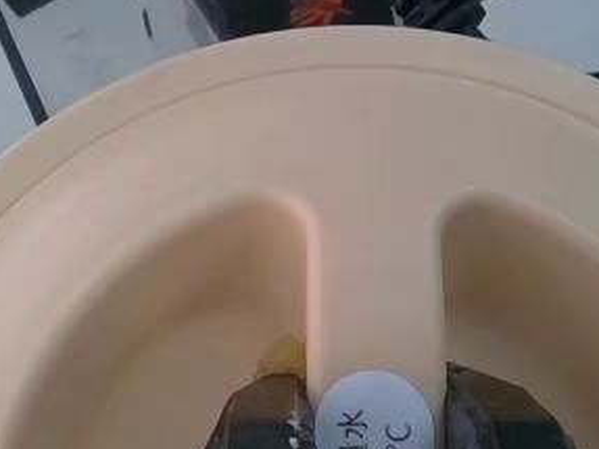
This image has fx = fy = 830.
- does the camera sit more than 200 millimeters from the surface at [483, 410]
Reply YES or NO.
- NO
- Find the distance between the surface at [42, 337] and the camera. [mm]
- 95 millimeters
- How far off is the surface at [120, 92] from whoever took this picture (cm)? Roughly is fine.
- 11 centimeters
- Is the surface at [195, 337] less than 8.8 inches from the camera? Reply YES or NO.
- YES
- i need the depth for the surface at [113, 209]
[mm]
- 103 millimeters
